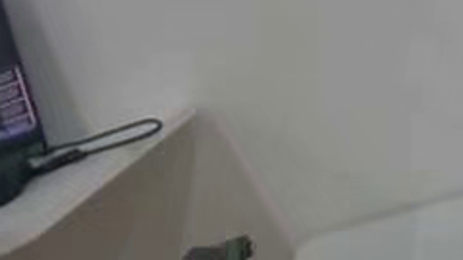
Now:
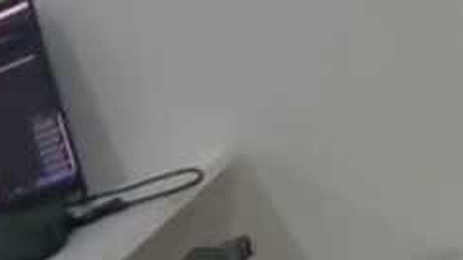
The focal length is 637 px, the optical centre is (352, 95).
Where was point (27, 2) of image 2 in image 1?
out of view
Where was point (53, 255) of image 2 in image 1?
[9, 201]
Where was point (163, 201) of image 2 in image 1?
[121, 150]
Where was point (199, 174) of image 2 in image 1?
[158, 124]
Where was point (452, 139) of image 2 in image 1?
[411, 92]
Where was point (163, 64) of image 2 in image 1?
[122, 16]
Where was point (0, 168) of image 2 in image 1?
out of view
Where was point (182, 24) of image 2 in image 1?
out of view
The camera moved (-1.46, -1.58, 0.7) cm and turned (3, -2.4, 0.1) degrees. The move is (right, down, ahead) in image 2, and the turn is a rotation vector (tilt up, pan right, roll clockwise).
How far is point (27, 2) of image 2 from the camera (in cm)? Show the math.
Match in image 1: out of view, so can't triangulate
Depth ≈ 78.1 cm
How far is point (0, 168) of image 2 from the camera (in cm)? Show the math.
Match in image 1: out of view, so can't triangulate
Depth ≈ 79.5 cm
